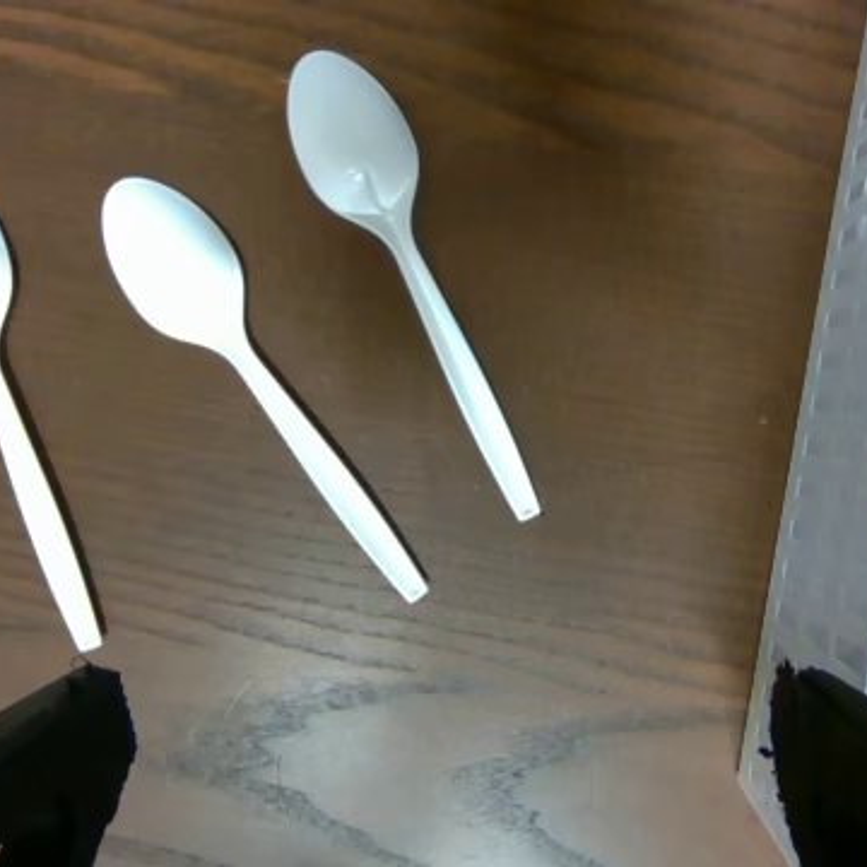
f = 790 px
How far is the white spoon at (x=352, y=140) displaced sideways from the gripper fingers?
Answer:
left 2.9 cm
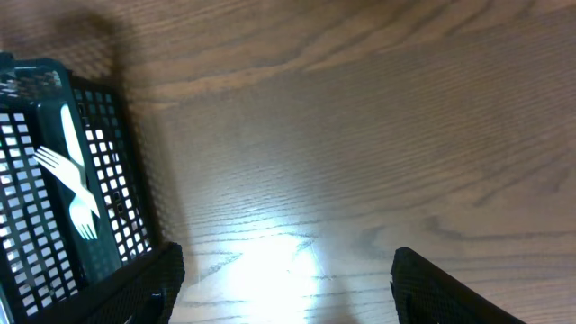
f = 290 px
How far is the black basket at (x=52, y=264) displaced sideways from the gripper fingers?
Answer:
left 25.7 cm
